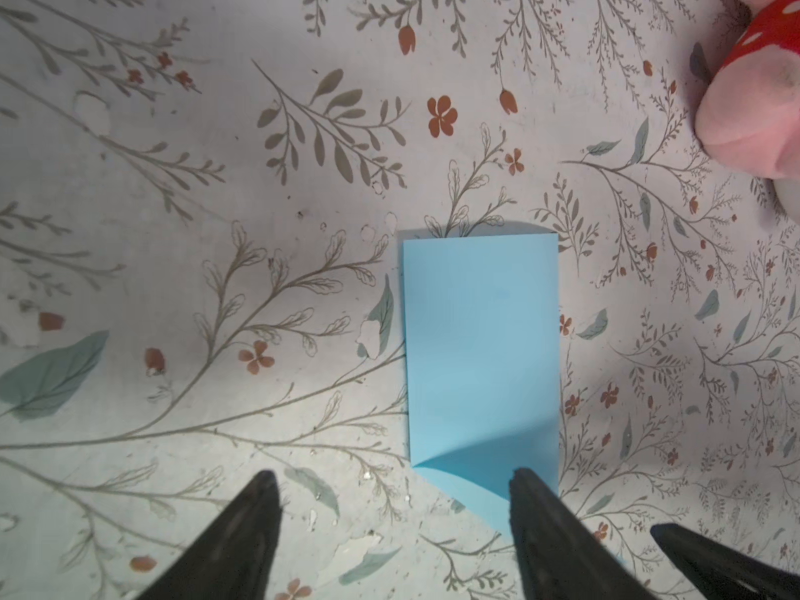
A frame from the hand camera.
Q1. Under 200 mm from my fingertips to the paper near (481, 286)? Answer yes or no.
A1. yes

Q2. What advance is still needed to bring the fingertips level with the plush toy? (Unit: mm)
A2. 142 mm

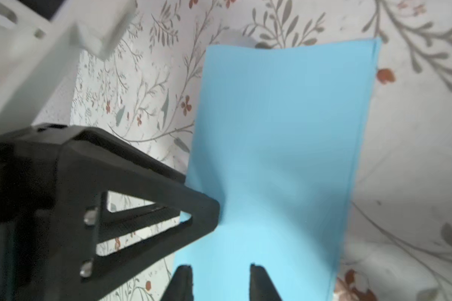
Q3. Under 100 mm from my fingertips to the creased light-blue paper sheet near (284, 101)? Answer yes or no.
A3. yes

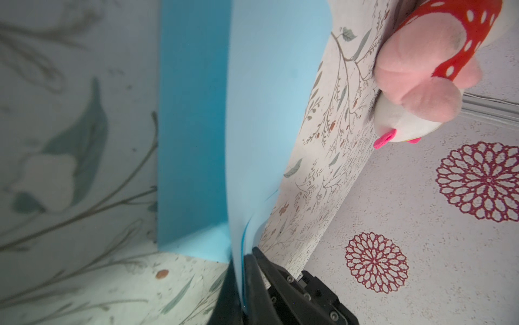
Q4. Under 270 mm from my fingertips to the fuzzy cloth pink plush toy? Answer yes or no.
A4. yes

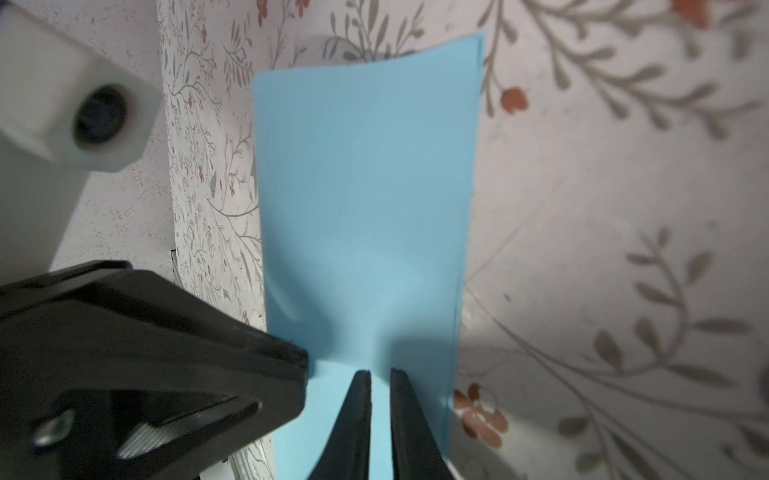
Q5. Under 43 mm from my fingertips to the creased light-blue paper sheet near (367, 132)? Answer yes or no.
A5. no

